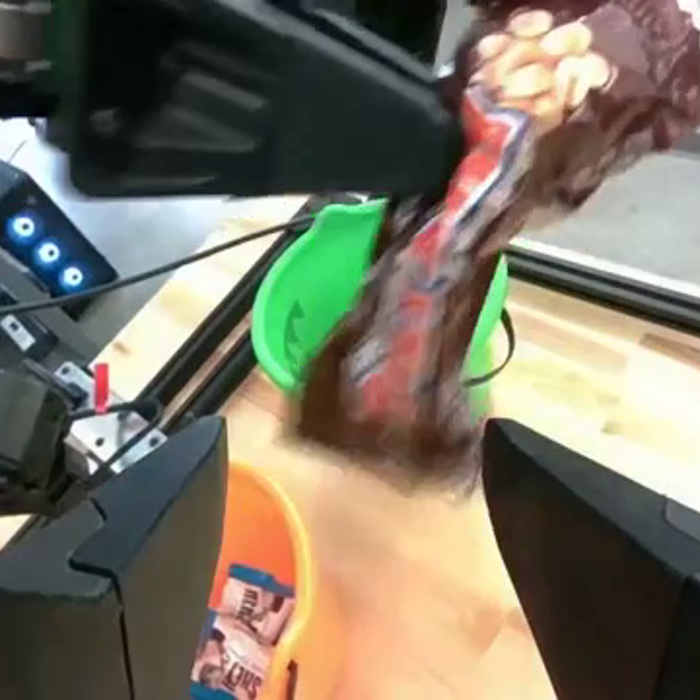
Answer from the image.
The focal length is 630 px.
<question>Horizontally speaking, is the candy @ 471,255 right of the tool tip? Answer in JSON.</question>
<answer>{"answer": true}</answer>
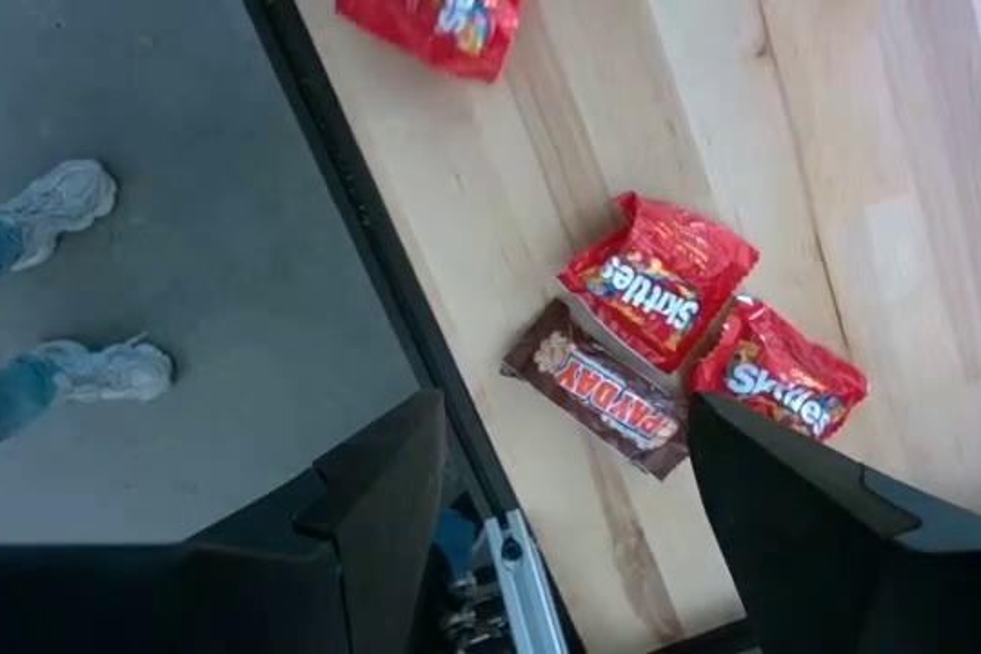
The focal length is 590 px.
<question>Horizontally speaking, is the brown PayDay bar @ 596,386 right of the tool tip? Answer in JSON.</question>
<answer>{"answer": true}</answer>
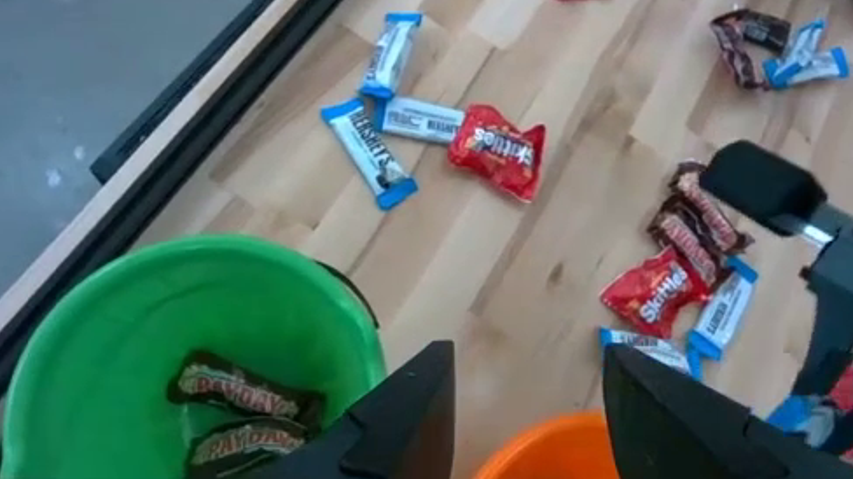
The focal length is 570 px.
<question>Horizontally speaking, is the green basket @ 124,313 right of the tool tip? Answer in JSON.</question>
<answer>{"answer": false}</answer>
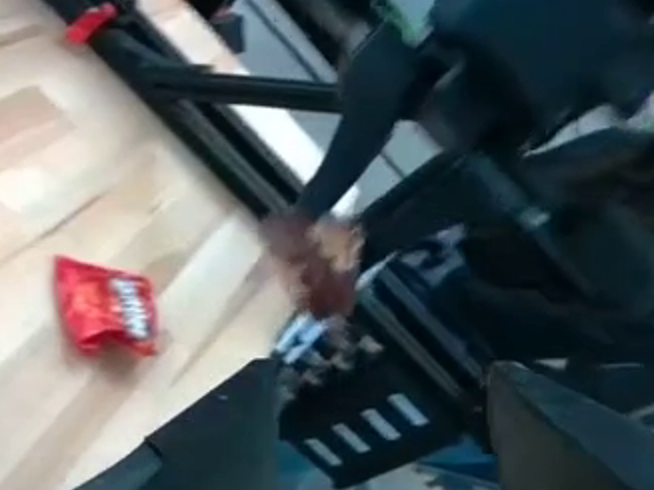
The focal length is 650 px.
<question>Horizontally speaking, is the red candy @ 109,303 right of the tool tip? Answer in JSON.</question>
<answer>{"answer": false}</answer>
